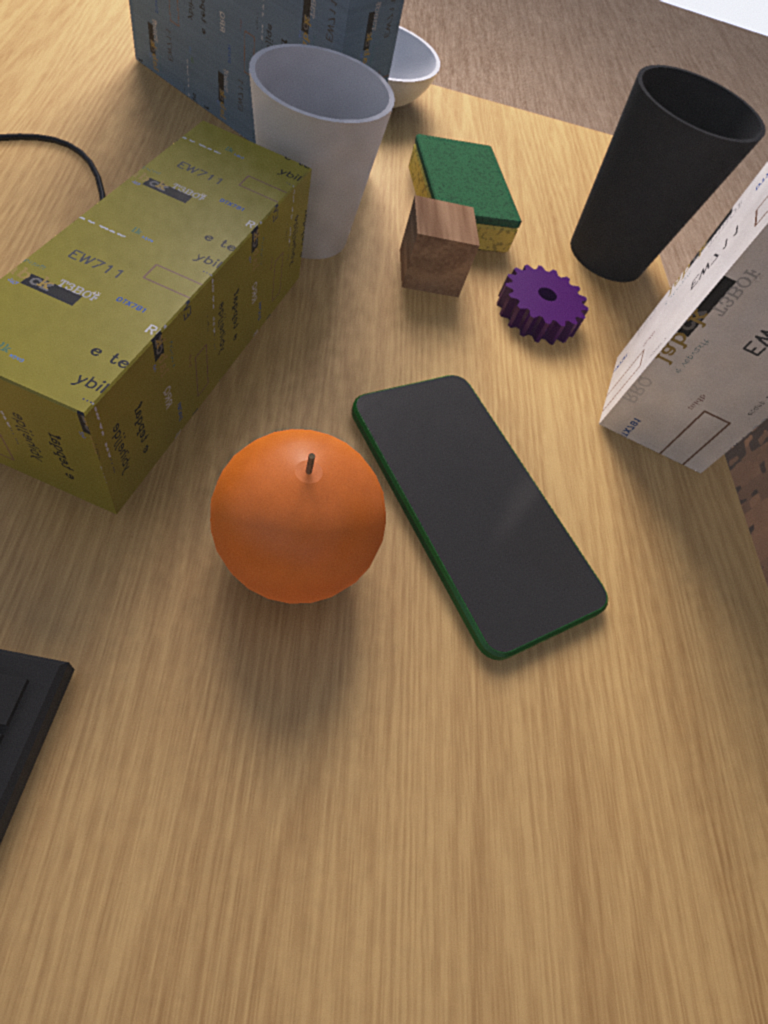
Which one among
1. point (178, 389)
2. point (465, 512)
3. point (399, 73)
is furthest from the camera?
point (399, 73)

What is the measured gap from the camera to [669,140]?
14.16 inches

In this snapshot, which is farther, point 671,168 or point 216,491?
point 671,168

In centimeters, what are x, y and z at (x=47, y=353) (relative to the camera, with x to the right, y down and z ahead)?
(-12.4, -5.8, 21.6)

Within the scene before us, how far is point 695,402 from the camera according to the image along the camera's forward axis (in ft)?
1.077

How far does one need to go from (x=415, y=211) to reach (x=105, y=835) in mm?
365

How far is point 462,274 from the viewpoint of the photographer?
0.384 m

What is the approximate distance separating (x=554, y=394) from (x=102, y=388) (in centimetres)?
26.5

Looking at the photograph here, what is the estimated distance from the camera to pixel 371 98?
0.347m

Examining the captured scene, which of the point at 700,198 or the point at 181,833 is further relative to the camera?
the point at 700,198

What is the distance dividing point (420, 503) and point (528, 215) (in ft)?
1.013

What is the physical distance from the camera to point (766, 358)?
0.294m

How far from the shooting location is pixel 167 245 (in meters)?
0.259

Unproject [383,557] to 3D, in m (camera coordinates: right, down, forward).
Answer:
(0.000, 0.022, 0.285)

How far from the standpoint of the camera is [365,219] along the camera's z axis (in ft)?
1.380

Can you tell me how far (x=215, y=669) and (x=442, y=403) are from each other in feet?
0.616

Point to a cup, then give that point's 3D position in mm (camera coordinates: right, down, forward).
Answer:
[318,137], at (-35, -198, 310)

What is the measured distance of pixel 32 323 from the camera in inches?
8.71
